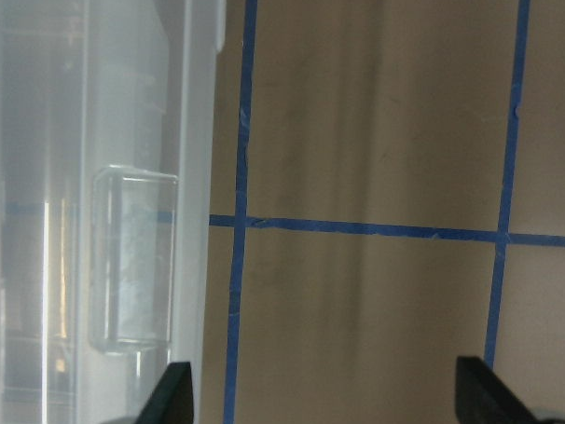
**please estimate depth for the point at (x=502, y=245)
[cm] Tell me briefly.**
The point at (x=502, y=245) appears at a camera distance of 39.3 centimeters.

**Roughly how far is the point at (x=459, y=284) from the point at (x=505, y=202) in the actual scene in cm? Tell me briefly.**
The 3D distance between the point at (x=459, y=284) and the point at (x=505, y=202) comes to 8.6 centimeters.

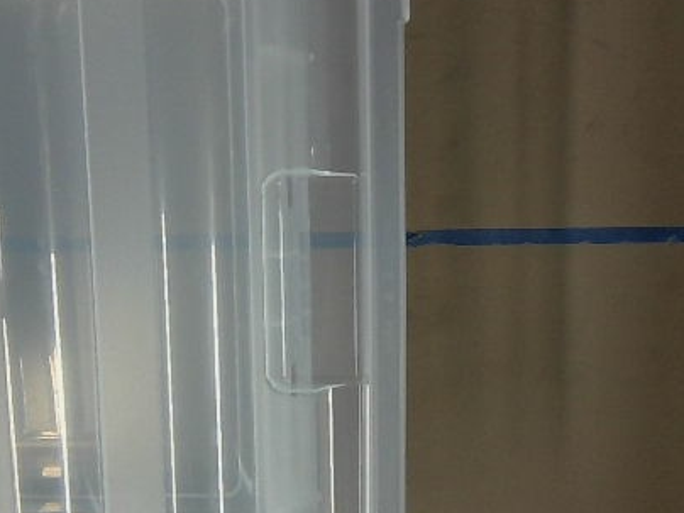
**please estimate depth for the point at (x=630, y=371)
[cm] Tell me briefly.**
The point at (x=630, y=371) appears at a camera distance of 49.1 centimeters.

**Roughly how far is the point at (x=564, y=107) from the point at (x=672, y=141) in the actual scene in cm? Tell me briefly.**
The 3D distance between the point at (x=564, y=107) and the point at (x=672, y=141) comes to 6.9 centimeters.

